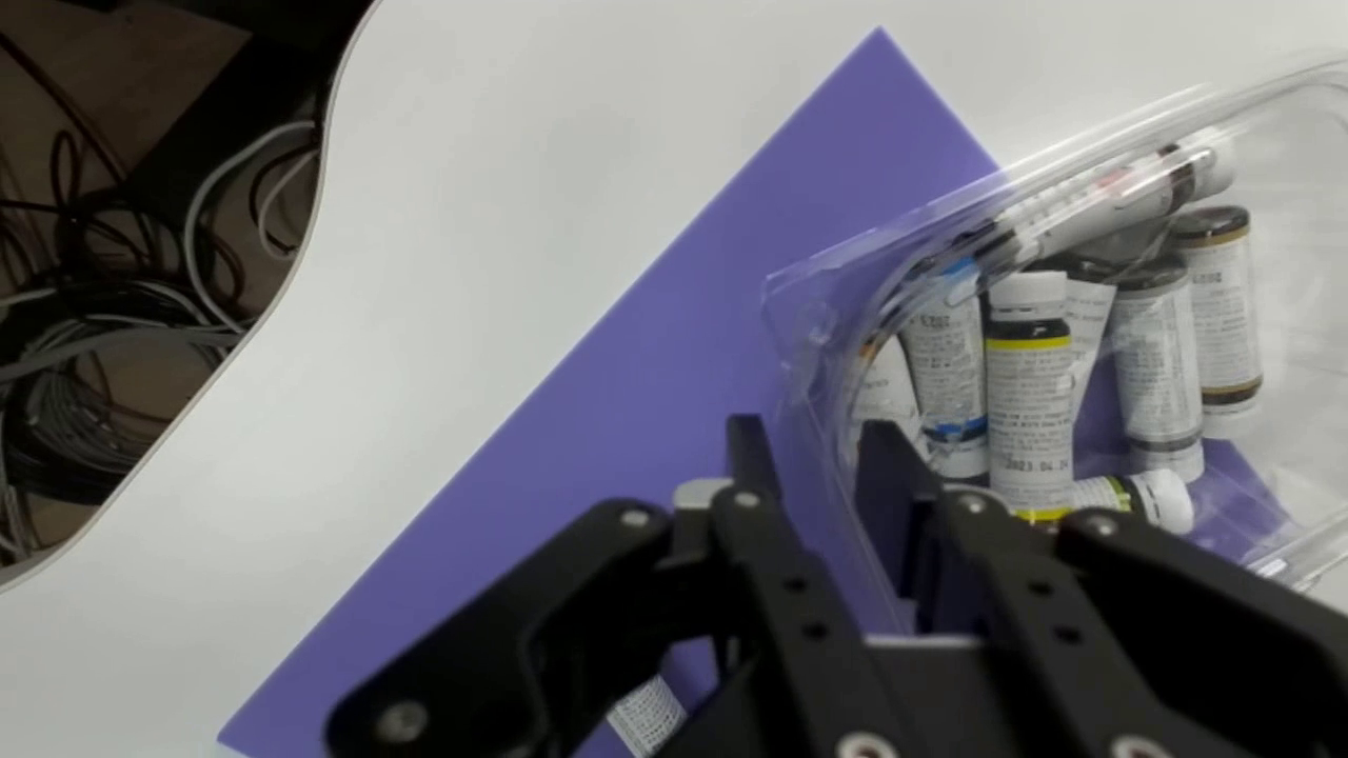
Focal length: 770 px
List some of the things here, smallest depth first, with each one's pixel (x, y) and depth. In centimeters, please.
1. small white bottle: [1029, 354]; 24.4 cm
2. small white bottle: [943, 341]; 24.8 cm
3. small white bottle: [1102, 200]; 25.1 cm
4. small white bottle: [886, 392]; 25.2 cm
5. small white bottle: [1091, 290]; 25.4 cm
6. small white bottle: [1162, 497]; 25.6 cm
7. small white bottle: [1212, 242]; 25.7 cm
8. purple sheet: [638, 407]; 26.0 cm
9. small white bottle: [1156, 352]; 26.1 cm

